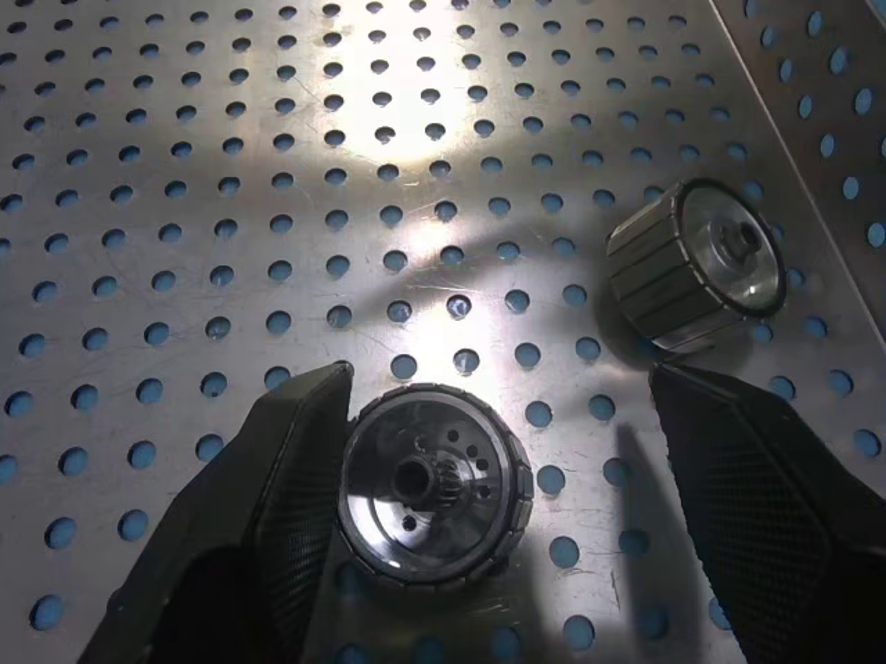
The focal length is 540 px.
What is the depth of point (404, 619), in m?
0.106
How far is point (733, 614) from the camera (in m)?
0.078
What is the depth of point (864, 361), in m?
0.131
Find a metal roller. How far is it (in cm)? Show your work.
Position in the image: (697, 269)
Endpoints: (660, 198), (724, 331)
Span in pixels = sqrt((724 - 660)**2 + (331 - 198)**2) = 148 px
Physical span ~ 3.2 cm
Depth = focal length * physical span / span in pixels = 540 * 3.2 / 148 = 11.7 cm
